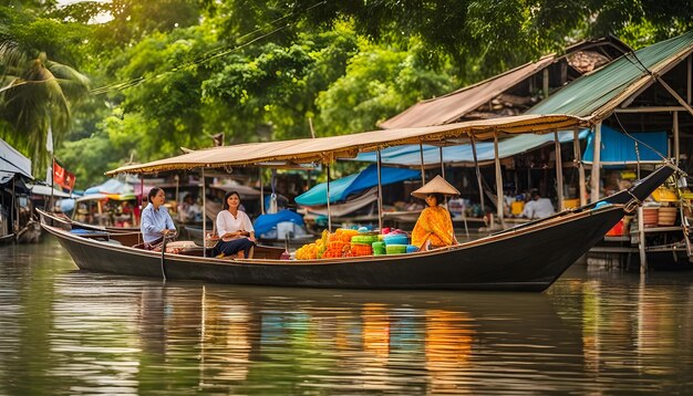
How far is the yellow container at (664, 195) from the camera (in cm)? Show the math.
Endpoints: (651, 195), (677, 195)
Physical size ≈ 35.6 cm
Size in pixels = 677 − 651 = 26 px
Focal length ≈ 1250 px
Distance from the camera = focal length × physical size ÷ size in pixels = 1250 × 35.6 ÷ 26 = 1711.5 cm
